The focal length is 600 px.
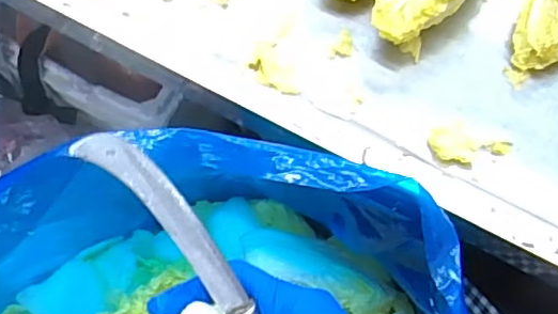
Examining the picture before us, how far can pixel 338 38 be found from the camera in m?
0.43

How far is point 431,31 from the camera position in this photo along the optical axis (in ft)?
1.39

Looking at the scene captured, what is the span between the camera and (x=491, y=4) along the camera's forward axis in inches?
18.10

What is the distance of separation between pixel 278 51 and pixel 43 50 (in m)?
0.53

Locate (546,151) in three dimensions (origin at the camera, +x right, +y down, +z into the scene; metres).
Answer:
(0.179, -0.004, 0.385)

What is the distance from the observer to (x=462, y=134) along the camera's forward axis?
386mm

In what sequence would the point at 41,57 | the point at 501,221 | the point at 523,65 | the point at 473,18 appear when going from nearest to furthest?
the point at 501,221 → the point at 523,65 → the point at 473,18 → the point at 41,57

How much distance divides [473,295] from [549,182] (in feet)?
0.36

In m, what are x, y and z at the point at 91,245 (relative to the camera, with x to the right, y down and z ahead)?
(-0.167, 0.080, 0.552)

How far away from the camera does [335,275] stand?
44.3 centimetres

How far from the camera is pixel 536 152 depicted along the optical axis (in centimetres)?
38.5

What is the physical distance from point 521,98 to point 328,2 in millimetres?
155

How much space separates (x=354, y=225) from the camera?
1.300 ft

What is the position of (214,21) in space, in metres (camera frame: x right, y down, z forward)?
(-0.045, -0.098, 0.440)

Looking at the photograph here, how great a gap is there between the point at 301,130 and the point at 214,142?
0.220ft

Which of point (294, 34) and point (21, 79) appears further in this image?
point (21, 79)

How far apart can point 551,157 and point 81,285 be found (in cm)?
39.8

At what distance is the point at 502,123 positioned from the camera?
397 mm

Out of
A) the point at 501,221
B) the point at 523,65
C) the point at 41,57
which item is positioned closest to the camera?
the point at 501,221

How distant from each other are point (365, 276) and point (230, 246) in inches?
4.13

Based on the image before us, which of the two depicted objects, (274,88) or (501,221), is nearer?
(501,221)

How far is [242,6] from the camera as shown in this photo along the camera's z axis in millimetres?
447
